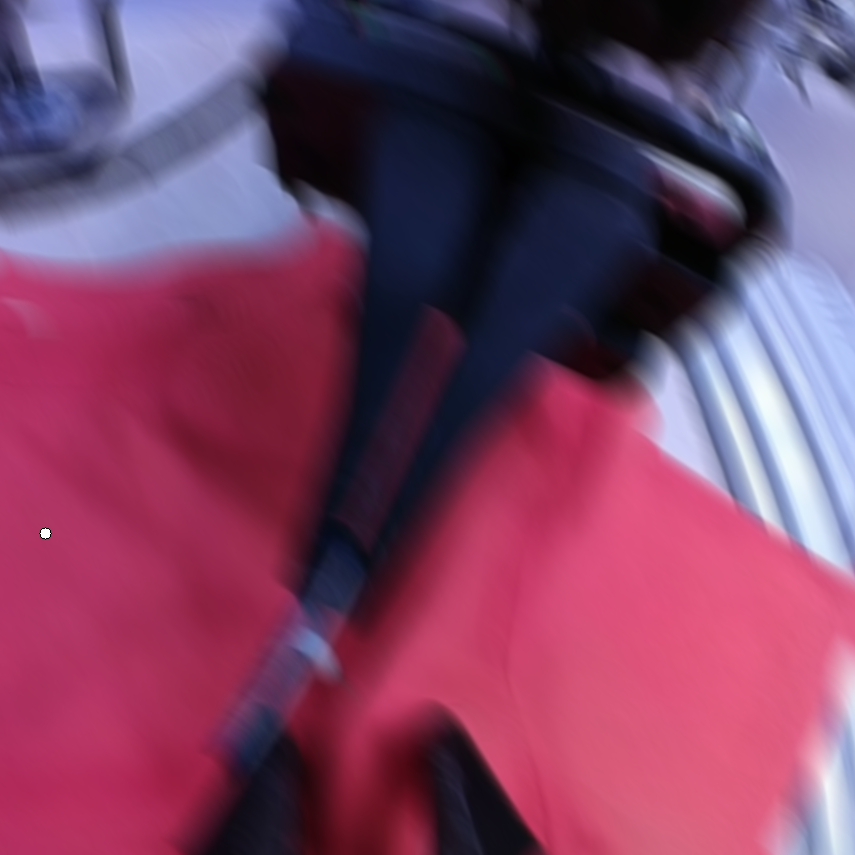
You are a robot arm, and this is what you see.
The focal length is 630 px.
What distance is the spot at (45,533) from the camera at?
16.1 cm
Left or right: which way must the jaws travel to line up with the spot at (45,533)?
left
